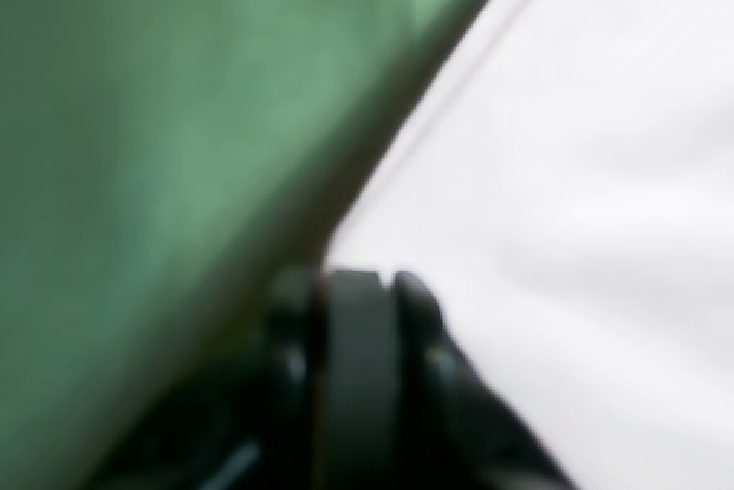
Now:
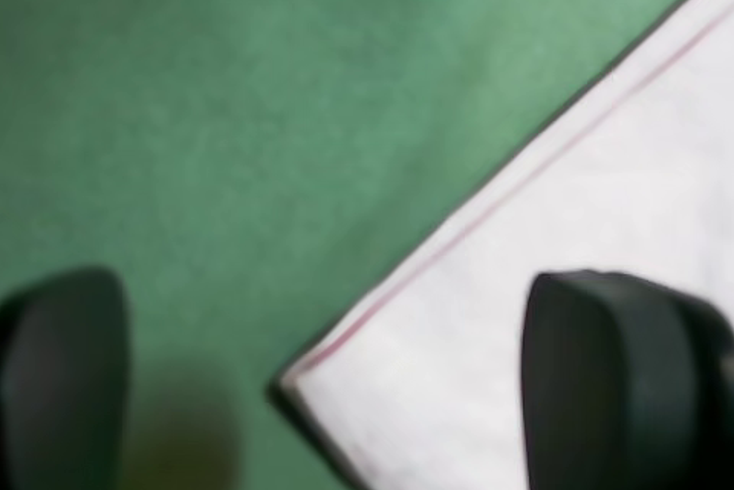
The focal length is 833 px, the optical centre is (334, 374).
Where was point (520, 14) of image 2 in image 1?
[205, 211]
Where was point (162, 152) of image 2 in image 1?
out of view
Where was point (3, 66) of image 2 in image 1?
out of view
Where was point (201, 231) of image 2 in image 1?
out of view
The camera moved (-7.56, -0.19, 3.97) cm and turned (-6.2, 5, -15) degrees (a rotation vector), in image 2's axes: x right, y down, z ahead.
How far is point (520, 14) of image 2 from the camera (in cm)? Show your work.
Match in image 1: (205, 211)
Lens distortion: small
With the camera's turn undone = (205, 211) rotated by (6.2, -5, 15) degrees = (186, 73)
Disparity in x = 186 - 520 = -334 px
Pixels from centre = 186 - 334 = -148 px
Depth = (focal length * move right - pixels from centre * move ahead) / disparity = (833 * (-7.56) - (-148) * 3.97) / (-334) = (-6297.48 - (-587.56)) / (-334) = -5709.92 / (-334) = 17.1 cm
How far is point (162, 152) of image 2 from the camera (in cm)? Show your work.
Match in image 1: out of view, so can't triangulate
Depth: about 14.2 cm
